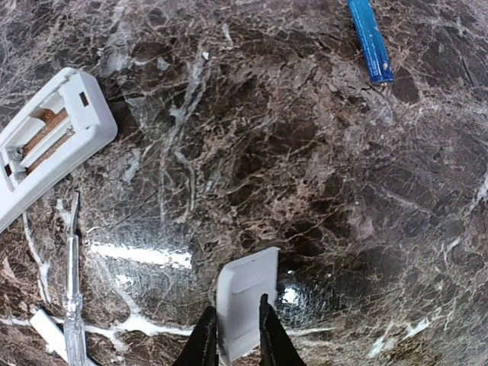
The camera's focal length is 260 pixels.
### Would a rule saying the gripper must be to the right of the blue battery at (374, 46), in the camera's view, be satisfied?
no

### Would telling the robot to swing its gripper leftward in the camera frame send it toward it or away from it, with respect to the blue battery at (374, 46)?
away from it

